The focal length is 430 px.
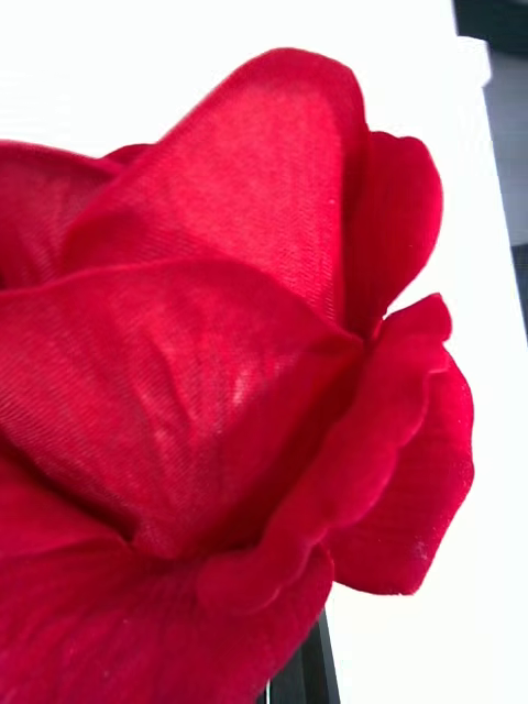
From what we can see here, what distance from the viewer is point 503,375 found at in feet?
1.115

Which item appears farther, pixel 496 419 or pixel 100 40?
pixel 496 419

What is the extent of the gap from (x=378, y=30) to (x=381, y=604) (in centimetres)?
39.3

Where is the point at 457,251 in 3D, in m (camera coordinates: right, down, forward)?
(0.149, -0.077, 0.322)

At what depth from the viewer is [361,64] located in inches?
11.38

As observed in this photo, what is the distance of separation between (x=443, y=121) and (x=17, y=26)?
0.278m

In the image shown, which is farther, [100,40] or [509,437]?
[509,437]

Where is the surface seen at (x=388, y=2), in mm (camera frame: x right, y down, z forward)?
(91, -244, 297)

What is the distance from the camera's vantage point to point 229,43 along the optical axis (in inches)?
10.08

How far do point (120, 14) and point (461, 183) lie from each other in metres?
0.252

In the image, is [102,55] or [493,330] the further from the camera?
[493,330]

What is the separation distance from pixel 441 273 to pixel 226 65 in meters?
0.201

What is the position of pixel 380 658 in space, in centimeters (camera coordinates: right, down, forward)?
(8.1, 20.3, 28.4)

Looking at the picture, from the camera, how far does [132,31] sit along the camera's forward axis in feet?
0.773

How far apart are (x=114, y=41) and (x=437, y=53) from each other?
230 mm

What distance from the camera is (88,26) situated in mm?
228

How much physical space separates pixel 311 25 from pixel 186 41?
0.285ft

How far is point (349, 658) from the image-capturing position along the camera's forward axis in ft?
0.918

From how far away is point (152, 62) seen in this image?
24.0cm

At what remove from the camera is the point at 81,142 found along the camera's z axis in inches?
8.94

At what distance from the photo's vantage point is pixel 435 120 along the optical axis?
31.3cm
